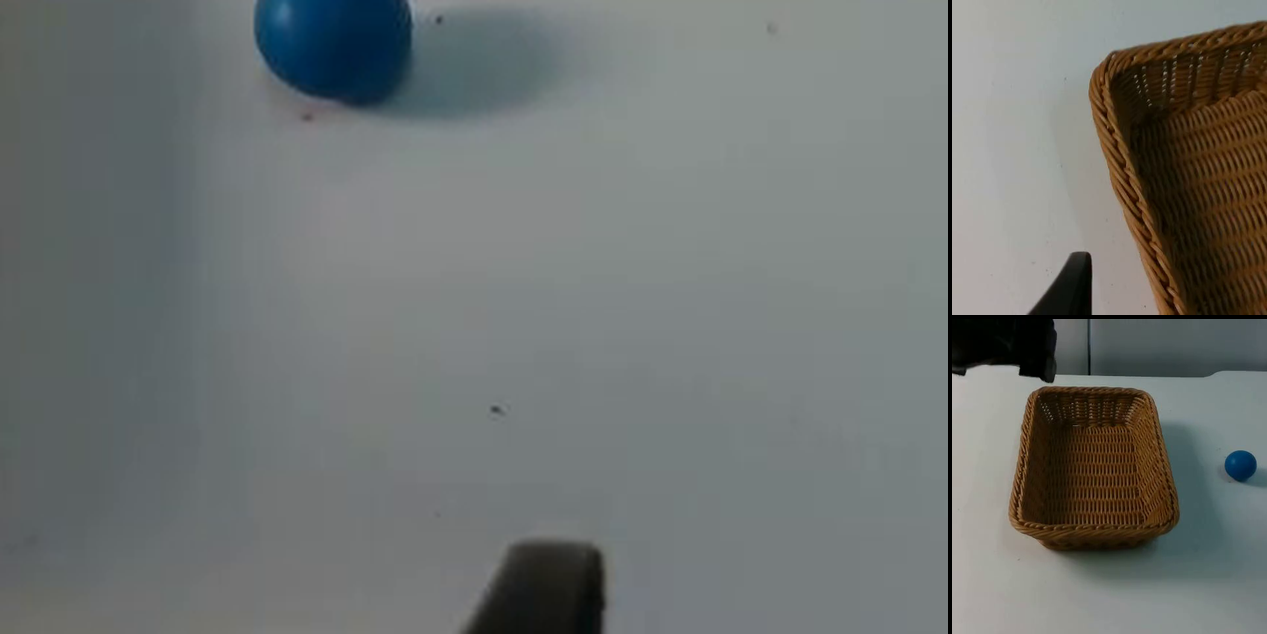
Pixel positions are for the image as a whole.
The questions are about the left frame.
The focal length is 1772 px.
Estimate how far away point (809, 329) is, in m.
0.445
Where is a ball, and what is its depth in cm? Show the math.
Position in the image: (334, 24)
Opposite edges: (255, 29), (412, 29)
Apparent span = 412 - 255 = 157 px
Real span ≈ 4.3 cm
Distance from the camera = focal length · real span / apparent span = 1772 · 4.3 / 157 = 48.5 cm
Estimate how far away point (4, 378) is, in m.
0.469
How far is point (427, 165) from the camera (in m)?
0.494
